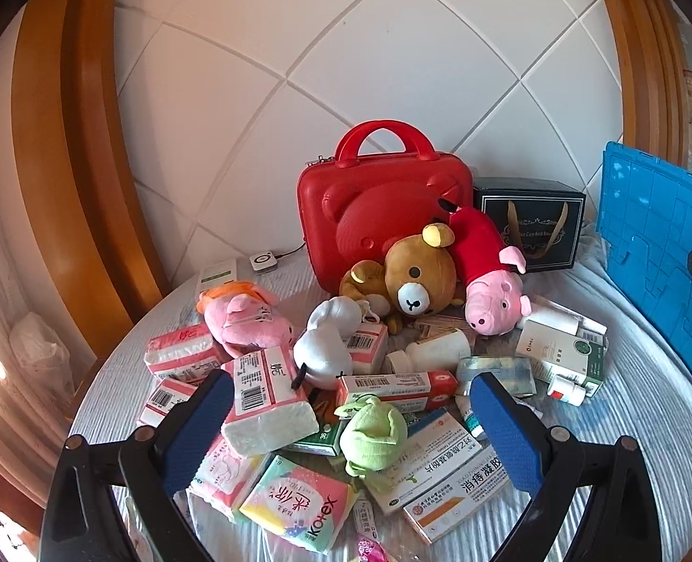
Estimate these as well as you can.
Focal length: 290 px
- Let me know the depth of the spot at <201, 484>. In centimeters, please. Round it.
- ~20 cm
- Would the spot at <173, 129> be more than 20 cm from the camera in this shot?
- yes
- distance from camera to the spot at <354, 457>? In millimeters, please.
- ~214 mm
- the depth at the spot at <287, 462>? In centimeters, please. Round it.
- ~23 cm
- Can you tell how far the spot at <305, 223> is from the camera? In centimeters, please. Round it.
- ~45 cm
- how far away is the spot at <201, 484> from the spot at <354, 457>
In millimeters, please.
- ~156 mm
